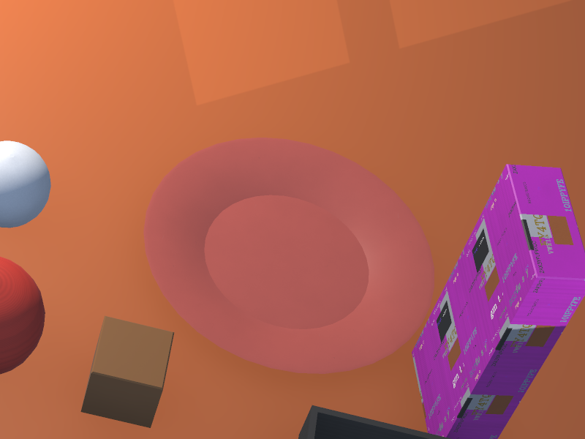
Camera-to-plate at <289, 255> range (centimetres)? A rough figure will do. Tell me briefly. It's about 118 cm away.
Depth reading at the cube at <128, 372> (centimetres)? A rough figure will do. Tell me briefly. Depth: 103 cm.
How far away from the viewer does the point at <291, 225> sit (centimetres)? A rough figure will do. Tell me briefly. Around 119 cm.
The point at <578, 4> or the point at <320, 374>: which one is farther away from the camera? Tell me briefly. The point at <578, 4>, I'd say.
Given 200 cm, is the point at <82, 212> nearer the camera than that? Yes.
